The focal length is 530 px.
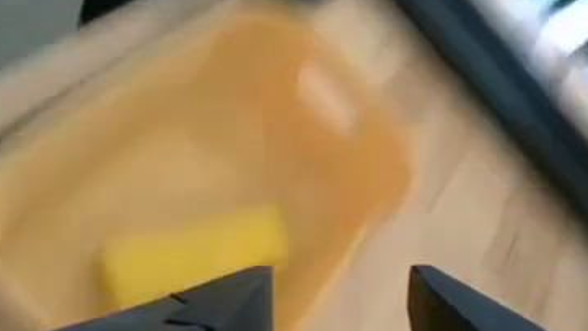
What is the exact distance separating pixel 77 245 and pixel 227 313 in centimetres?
13.0

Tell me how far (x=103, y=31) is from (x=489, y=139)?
0.262 meters

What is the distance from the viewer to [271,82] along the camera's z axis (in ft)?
0.761

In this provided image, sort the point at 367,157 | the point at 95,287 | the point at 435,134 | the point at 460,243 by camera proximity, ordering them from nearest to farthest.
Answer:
the point at 95,287 < the point at 367,157 < the point at 460,243 < the point at 435,134

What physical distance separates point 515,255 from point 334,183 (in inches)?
6.41

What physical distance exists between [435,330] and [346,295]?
0.167m

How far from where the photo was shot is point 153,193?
0.214 meters

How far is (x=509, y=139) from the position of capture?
0.371 metres

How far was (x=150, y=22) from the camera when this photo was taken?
0.241 meters

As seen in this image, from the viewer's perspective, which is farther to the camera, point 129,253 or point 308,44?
point 308,44

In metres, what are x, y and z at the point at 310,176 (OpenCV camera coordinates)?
(0.007, 0.006, 0.246)

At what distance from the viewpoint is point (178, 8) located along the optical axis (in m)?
0.251

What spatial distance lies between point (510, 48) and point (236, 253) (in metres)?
0.301

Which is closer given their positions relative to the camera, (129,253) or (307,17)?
(129,253)

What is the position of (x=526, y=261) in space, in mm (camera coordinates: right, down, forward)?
(150, 62, 336)

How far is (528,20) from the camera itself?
485 millimetres

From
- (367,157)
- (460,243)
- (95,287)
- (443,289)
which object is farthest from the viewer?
(460,243)

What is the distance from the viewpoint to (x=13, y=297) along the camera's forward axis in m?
0.135

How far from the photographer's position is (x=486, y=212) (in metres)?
0.334

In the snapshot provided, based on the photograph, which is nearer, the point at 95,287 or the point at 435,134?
the point at 95,287

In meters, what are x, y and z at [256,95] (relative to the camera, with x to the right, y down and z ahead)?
(-0.017, -0.031, 0.238)

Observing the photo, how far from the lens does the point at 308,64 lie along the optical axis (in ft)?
0.735

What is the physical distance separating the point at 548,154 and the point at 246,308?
0.352 metres
